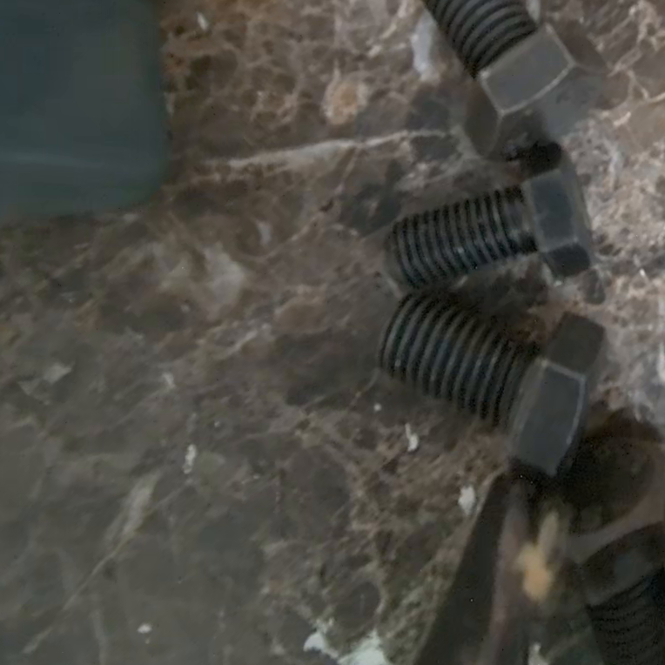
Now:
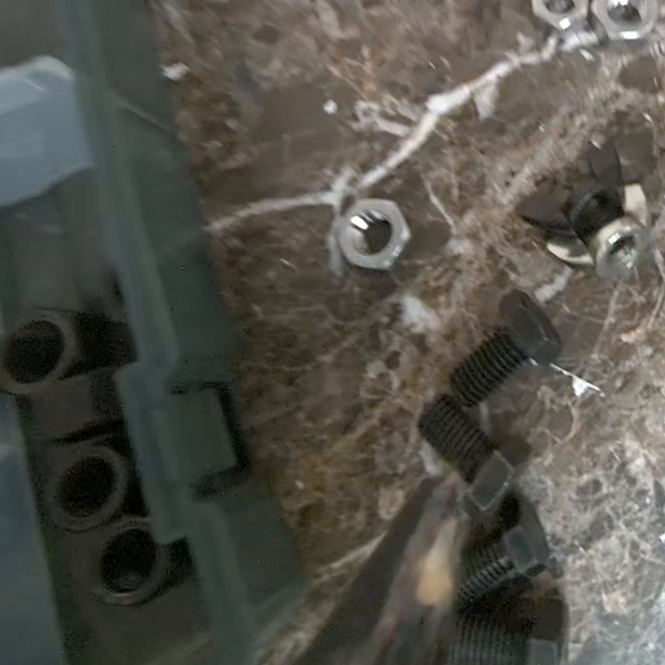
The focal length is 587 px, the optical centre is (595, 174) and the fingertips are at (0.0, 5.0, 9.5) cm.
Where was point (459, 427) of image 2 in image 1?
out of view
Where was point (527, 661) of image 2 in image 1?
[521, 395]
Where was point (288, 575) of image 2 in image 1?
[142, 135]
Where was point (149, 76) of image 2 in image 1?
out of view
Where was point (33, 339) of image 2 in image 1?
out of view
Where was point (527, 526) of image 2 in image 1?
[570, 184]
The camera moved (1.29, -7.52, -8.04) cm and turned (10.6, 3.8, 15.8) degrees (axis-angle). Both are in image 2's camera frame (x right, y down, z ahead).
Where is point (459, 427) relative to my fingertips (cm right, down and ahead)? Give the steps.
Same point in image 1: out of view, so can't triangulate
Estimated depth ≈ 17.6 cm
Right of the camera ≈ -4.1 cm
Down from the camera ≈ 7.1 cm
From the fingertips = (right, down, depth) - fingertips = (-4.1, 7.1, 17.6) - (0.0, 5.0, 9.5) = (-4.1, 2.1, 8.1) cm
If I closed now, would that point be between the fingertips? no
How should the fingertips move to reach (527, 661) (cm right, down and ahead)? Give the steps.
Same point in image 1: (521, 395)
Lens distortion: small, but non-square pixels can throw off triangulation
Estimated depth ≈ 15.8 cm
Right of the camera ≈ -1.9 cm
Down from the camera ≈ 12.3 cm
From the fingertips = (right, down, depth) - fingertips = (-1.9, 12.3, 15.8) - (0.0, 5.0, 9.5) = (-1.9, 7.3, 6.3) cm
If I closed now, would that point be between the fingertips? no
